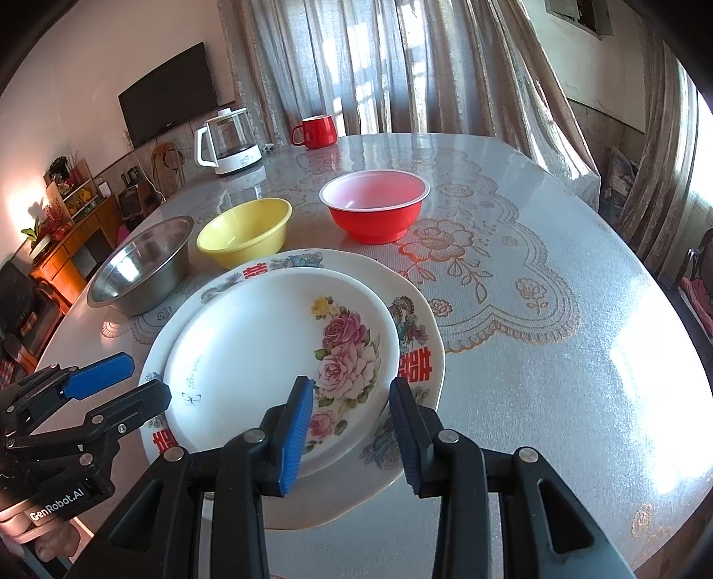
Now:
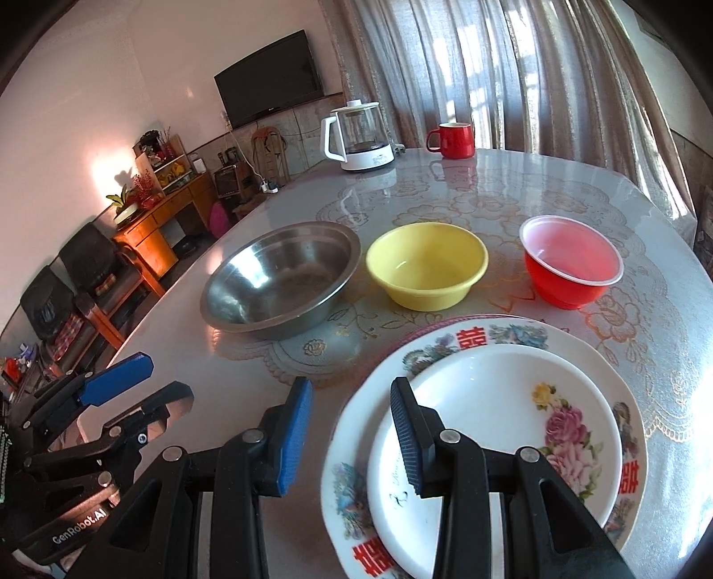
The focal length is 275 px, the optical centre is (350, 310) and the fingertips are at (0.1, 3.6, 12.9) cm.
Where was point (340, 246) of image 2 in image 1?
[183, 233]
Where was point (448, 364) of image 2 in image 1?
[229, 292]
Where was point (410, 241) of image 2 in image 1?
[240, 217]
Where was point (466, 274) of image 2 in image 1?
[268, 227]
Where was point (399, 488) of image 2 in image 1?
[194, 391]
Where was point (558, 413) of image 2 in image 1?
[337, 319]
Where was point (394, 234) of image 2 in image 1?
[226, 214]
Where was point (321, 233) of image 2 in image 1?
[172, 226]
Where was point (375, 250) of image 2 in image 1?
[207, 228]
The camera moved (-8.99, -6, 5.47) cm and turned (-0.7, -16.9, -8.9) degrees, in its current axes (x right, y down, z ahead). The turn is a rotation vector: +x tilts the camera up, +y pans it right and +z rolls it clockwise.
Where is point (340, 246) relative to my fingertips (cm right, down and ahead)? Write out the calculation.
Match in image 1: (183, 233)
Lens distortion: too large to triangulate
Depth by eye ≈ 28.8 cm
Right of the camera ≈ -1.1 cm
Down from the camera ≈ -6.9 cm
Offset = (right, down, depth) - fingertips = (-1.1, -6.9, 28.8) - (0.1, 3.6, 12.9) = (-1.2, -10.5, 15.9) cm
Would closing now pinch that exact spot? no
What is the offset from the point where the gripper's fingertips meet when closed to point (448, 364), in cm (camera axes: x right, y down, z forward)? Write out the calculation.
Match in image 1: (229, 292)
Lens distortion: too large to triangulate
Depth by eye ≈ 16.2 cm
Right of the camera ≈ 6.2 cm
Down from the camera ≈ 3.3 cm
Offset = (right, down, depth) - fingertips = (6.2, 3.3, 16.2) - (0.1, 3.6, 12.9) = (6.1, -0.3, 3.3) cm
Would closing now pinch that exact spot? no
